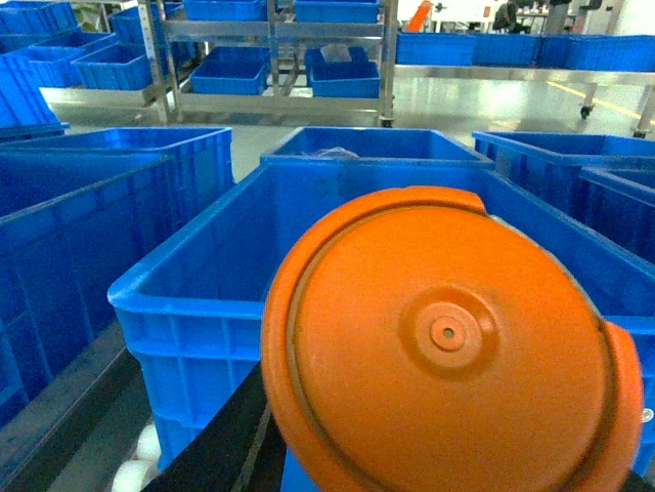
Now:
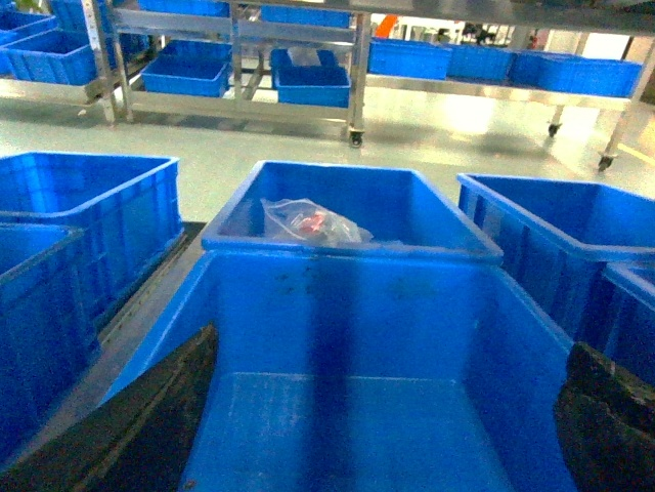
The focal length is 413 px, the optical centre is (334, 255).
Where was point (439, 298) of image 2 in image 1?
hidden
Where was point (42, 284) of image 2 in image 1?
[152, 185]
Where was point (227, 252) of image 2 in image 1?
[279, 163]
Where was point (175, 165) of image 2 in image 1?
[229, 132]
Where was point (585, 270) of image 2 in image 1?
[567, 175]
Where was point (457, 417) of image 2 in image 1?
hidden
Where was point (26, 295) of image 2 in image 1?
[143, 188]
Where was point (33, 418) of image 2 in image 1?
hidden
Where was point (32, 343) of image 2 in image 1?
[146, 224]
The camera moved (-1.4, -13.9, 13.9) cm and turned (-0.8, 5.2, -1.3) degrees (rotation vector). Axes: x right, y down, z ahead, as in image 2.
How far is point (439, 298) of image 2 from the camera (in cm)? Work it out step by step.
Match in image 1: hidden, so can't triangulate
Estimated depth ~ 46.2 cm
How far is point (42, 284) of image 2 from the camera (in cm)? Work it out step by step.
Match in image 1: (152, 185)
Lens distortion: small
With the camera's turn undone = (152, 185) rotated by (0.8, -5.2, 1.3) degrees = (107, 171)
Shift in y = 171 - 284 = -113 px
Pixels from centre = 171 - 255 = -84 px
Depth = (focal length * move down - pixels from centre * move ahead) / shift = (413 * (-13.9) - (-84) * 13.9) / (-113) = (-5740.7 - (-1167.6)) / (-113) = -4573.1 / (-113) = 40.5 cm
